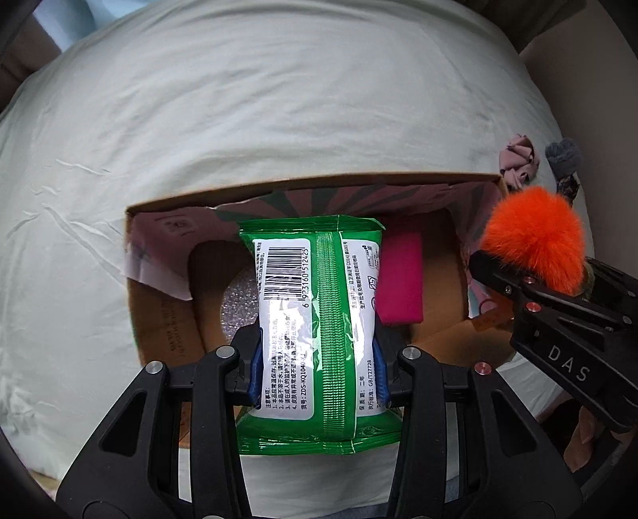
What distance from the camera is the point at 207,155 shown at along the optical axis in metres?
0.229

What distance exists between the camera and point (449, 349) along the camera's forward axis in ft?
0.614

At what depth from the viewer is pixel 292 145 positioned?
24.5 cm

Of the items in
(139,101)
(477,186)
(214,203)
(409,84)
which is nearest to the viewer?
(214,203)

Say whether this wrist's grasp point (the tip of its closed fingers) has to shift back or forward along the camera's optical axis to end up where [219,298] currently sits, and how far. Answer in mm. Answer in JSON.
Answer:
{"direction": "forward", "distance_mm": 76}

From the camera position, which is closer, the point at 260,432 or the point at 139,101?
the point at 260,432

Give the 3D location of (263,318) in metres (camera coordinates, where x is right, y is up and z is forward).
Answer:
(-0.021, -0.028, 0.089)

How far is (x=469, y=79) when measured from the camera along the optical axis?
0.993ft

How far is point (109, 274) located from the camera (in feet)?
0.641

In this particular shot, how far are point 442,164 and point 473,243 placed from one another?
0.110 m

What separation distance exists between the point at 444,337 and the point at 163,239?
271 mm

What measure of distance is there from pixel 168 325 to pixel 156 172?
0.169 metres

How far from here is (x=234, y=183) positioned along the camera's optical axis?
0.231 m

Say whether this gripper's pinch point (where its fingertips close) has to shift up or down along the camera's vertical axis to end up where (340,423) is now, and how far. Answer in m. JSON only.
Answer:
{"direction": "down", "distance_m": 0.029}

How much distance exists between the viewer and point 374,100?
26.8 centimetres

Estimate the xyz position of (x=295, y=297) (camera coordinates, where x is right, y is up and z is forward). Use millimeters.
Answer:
(-9, -20, 94)

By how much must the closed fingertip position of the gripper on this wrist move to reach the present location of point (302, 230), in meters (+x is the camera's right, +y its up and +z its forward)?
(-0.007, 0.041, -0.020)

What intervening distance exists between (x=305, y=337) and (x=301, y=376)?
15 millimetres

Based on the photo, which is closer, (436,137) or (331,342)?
(331,342)

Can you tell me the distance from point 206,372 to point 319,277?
5.7 cm

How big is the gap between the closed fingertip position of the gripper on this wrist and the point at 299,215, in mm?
88

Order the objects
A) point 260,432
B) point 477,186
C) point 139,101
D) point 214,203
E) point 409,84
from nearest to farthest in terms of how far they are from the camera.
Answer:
point 260,432 → point 214,203 → point 477,186 → point 139,101 → point 409,84

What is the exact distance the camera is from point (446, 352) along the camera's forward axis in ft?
0.599

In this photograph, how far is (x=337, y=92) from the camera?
10.36 inches

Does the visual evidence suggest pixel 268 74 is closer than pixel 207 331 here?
No

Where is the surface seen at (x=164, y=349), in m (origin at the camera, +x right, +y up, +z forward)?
(-0.109, -0.074, 0.136)

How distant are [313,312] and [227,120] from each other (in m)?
0.245
